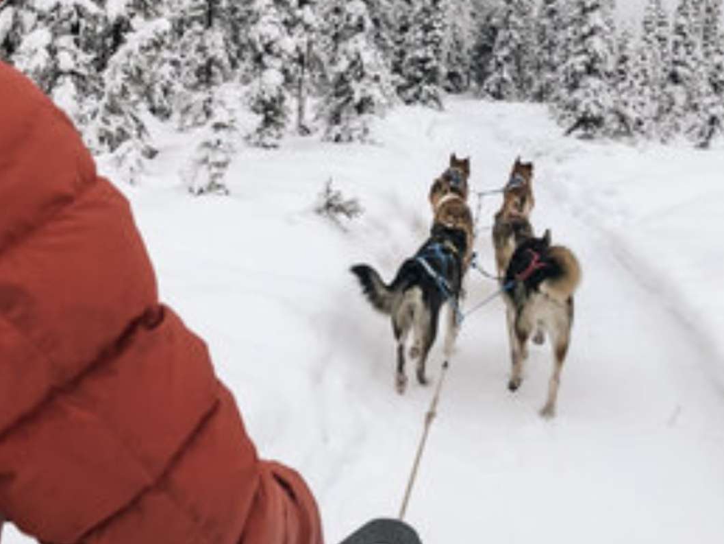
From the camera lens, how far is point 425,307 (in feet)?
24.4

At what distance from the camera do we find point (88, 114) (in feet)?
61.1

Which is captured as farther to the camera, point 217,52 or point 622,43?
point 622,43

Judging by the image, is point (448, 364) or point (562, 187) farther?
point (562, 187)

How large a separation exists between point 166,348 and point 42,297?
20 cm

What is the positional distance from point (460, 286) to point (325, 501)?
166 inches

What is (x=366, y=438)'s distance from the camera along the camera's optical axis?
607 centimetres

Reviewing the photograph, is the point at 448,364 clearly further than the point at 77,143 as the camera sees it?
Yes

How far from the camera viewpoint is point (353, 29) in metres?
28.4

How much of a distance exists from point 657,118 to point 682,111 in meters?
1.59

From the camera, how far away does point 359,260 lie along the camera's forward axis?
33.6ft

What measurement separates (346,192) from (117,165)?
5.40 m

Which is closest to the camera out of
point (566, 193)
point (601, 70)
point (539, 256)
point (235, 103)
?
point (539, 256)

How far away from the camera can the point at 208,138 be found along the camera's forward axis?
1347 cm

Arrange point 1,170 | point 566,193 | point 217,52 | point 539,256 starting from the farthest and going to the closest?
1. point 217,52
2. point 566,193
3. point 539,256
4. point 1,170

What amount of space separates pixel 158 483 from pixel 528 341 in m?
7.11

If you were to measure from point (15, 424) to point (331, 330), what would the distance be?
649 cm

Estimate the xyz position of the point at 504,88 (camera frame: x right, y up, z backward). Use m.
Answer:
(11.47, 14.65, -69.31)

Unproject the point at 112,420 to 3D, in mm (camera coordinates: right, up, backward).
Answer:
(-315, -189, -1123)

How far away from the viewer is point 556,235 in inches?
566

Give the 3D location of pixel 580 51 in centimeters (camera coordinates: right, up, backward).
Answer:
(1014, 1021, -3986)

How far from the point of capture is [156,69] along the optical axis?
24.9 meters

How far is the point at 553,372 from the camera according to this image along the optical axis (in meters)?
7.63
